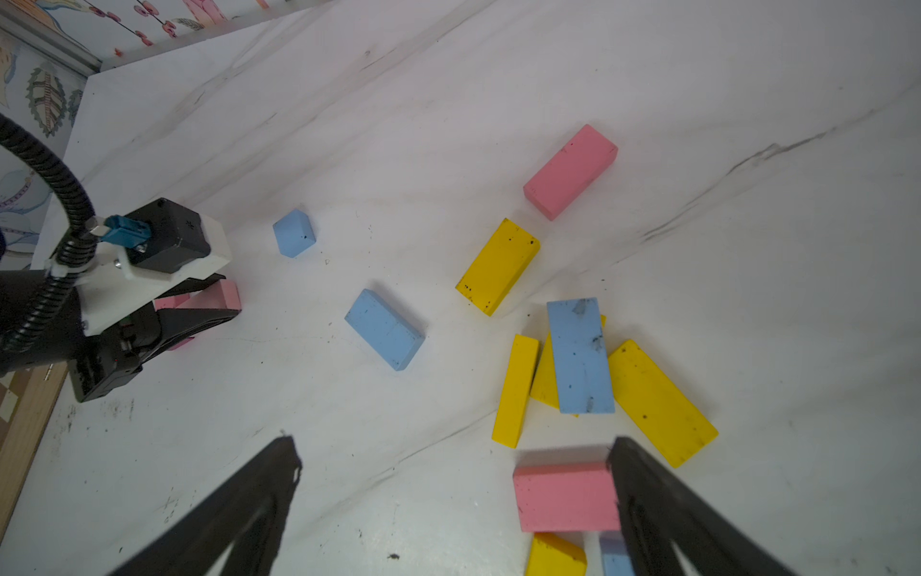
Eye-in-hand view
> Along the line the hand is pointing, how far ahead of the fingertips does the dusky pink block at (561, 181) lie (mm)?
Something like 168 mm.
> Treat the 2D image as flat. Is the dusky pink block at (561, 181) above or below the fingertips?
The dusky pink block at (561, 181) appears above the fingertips in the 2D image.
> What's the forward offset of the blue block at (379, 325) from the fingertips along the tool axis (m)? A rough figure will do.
About 0.14 m, forward only.
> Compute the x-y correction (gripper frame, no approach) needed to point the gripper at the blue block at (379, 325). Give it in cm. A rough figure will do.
Move 6 cm left and 5 cm down.
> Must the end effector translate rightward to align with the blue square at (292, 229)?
No.
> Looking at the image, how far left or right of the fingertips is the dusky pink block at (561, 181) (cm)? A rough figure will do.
Should be 8 cm right.
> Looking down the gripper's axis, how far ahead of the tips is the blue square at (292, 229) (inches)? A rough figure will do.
Looks like 8 in.
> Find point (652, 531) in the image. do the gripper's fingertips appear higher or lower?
The gripper's fingertips are higher in the image.
